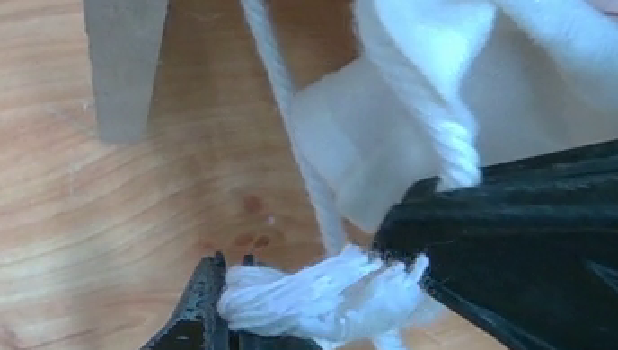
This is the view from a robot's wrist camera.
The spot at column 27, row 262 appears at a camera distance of 20.9 cm.
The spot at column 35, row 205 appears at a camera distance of 21.2 cm.
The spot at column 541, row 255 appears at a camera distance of 12.4 cm.
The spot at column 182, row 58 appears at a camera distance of 22.9 cm.
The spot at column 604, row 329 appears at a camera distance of 12.8 cm.
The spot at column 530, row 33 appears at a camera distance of 12.5 cm.
